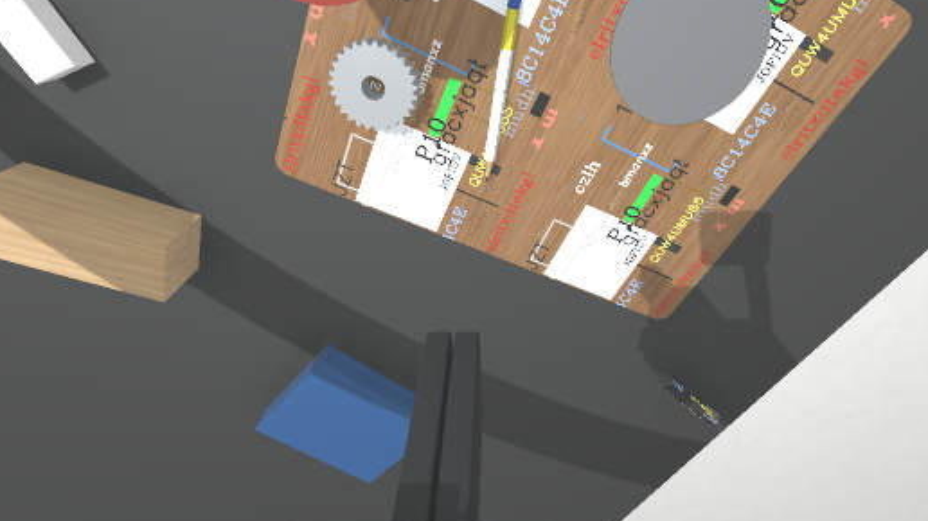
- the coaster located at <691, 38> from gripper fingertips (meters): 0.295
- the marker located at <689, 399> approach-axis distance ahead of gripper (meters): 0.245
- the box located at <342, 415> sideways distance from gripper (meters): left: 0.147
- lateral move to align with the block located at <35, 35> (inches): left: 11.0
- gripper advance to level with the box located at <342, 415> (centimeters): 23.4
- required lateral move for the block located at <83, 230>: left
